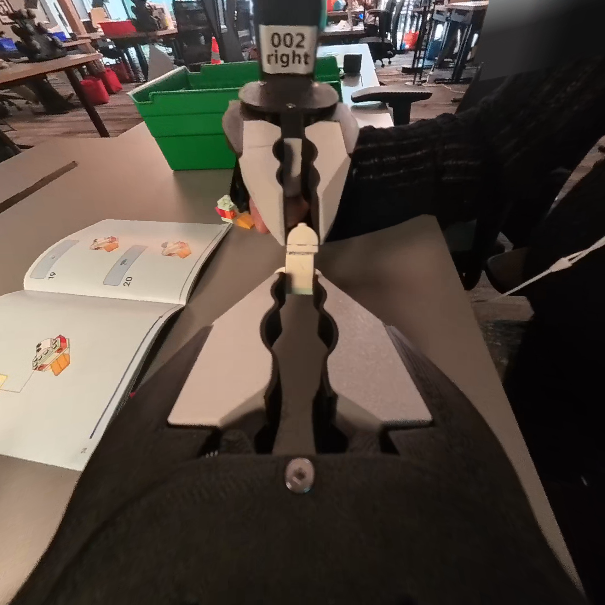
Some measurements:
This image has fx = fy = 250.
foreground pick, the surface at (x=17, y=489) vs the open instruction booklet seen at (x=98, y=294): the surface at (x=17, y=489)
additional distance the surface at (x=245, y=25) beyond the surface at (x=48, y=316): 3.995 m
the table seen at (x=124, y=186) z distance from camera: 0.389 m
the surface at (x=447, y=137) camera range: 0.271 m
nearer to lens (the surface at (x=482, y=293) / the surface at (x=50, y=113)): the surface at (x=482, y=293)
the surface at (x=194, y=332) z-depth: 0.207 m
